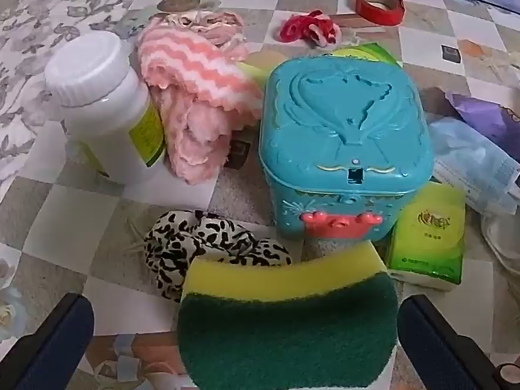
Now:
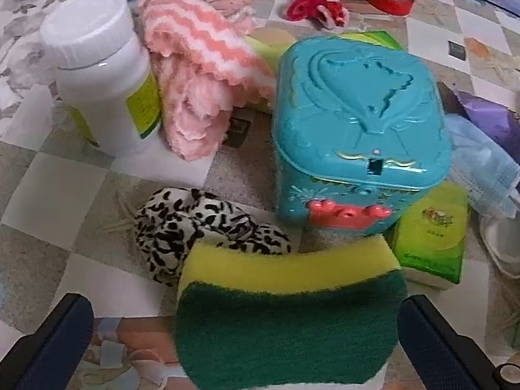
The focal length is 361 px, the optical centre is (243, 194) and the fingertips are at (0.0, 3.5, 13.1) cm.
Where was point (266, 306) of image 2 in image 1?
[258, 313]
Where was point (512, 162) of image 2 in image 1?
[508, 159]
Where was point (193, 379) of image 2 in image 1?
[201, 387]
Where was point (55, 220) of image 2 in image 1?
[72, 246]
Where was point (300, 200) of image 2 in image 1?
[293, 214]
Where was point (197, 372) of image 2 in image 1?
[202, 380]
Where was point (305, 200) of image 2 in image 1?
[298, 213]
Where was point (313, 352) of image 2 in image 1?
[309, 356]
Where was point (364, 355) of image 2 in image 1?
[360, 357]
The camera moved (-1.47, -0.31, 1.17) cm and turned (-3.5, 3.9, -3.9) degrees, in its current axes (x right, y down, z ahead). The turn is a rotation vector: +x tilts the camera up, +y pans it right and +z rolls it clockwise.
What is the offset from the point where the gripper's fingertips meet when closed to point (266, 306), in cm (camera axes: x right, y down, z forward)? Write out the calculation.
In image 1: (258, 313)
Lens distortion: small
Corrected for the turn = (258, 313) rotated by (3.5, -3.9, 3.9) degrees = (226, 289)
Disparity in x = 226 - 266 = -40 px
Pixels from centre = 226 - 243 = -17 px
Depth = (focal length * move right - pixels from centre * move ahead) / disparity = (361 * (-1.47) - (-17) * 1.17) / (-40) = (-530.67 - (-19.89)) / (-40) = -510.78 / (-40) = 12.8 cm
Right of the camera = (x - centre x) * depth / focal length = (266 - 243) * 12.8 / 361 = 0.8 cm
Down from the camera = (y - centre y) * depth / focal length = (306 - 194) * 12.8 / 361 = 4.0 cm
Offset = (right, down, depth) - fingertips = (0.8, 4.0, 12.8) - (0.0, 3.5, 13.1) = (0.8, 0.5, -0.3) cm
Would the fingertips close on that exact spot? yes
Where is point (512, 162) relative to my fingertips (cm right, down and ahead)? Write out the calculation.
In image 1: (508, 159)
Lens distortion: too large to triangulate
Depth by eye: about 19.6 cm
Right of the camera: about 18.4 cm
Down from the camera: about -2.2 cm
Offset = (right, down, depth) - fingertips = (18.4, -2.2, 19.6) - (0.0, 3.5, 13.1) = (18.4, -5.7, 6.5) cm
Would the fingertips close on that exact spot? no
